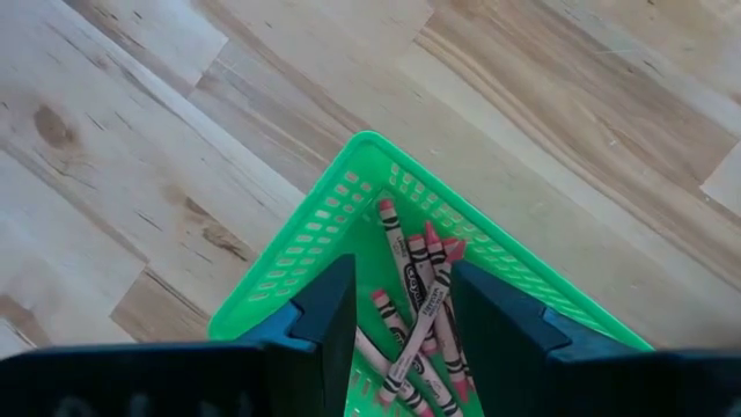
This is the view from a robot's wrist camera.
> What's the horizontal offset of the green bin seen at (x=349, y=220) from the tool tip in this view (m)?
0.027 m to the left
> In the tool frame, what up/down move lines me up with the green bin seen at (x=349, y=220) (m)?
0.023 m down
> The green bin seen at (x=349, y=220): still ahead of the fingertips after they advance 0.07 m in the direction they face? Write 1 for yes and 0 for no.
1
